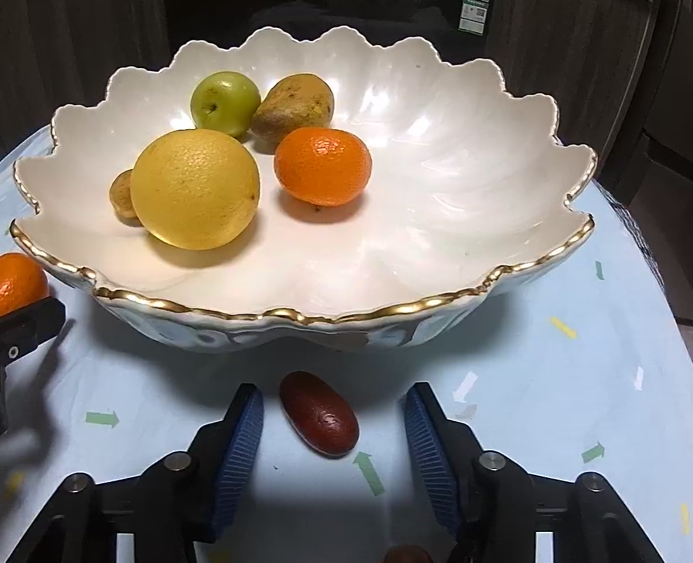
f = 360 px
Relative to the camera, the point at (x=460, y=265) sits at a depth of 15.3 centimetres.
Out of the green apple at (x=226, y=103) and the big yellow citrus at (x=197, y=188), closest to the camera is the big yellow citrus.
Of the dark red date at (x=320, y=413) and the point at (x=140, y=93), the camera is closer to the dark red date at (x=320, y=413).
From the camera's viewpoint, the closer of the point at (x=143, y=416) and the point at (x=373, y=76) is the point at (x=143, y=416).
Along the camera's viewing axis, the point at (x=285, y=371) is 13.2 centimetres out.
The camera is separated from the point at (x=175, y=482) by 6.6 centimetres.
